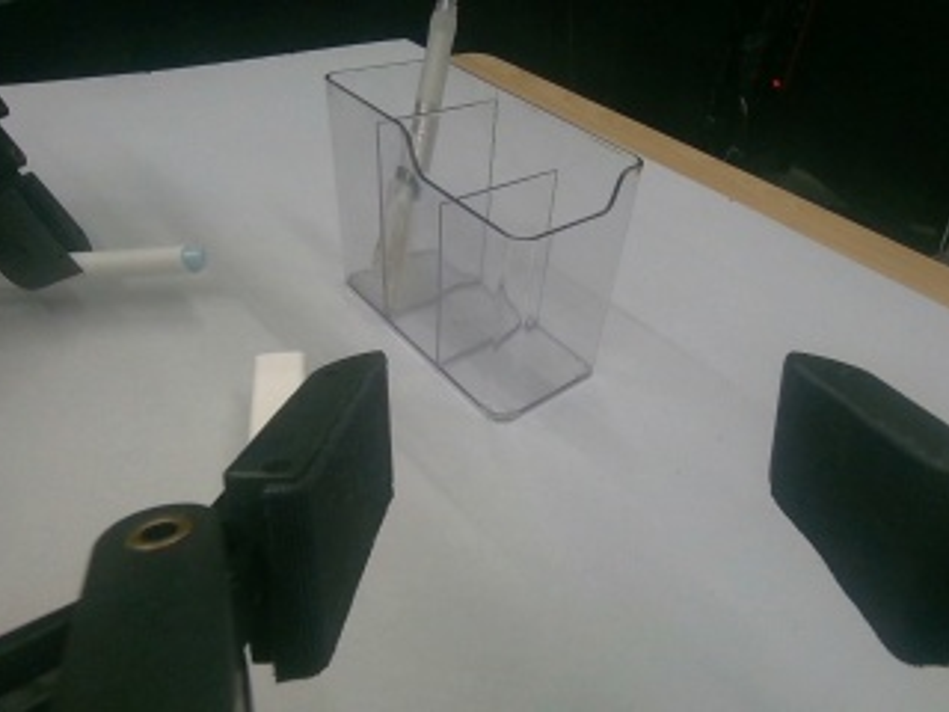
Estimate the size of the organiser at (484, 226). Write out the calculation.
True size ≈ 11.9 cm
Opposite edges: (429, 356), (492, 88)
Size in pixels = √((492 − 429)² + (356 − 88)²) = 275 px
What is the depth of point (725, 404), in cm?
28.8
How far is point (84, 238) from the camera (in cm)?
28.8
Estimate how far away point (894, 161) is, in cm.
177.1
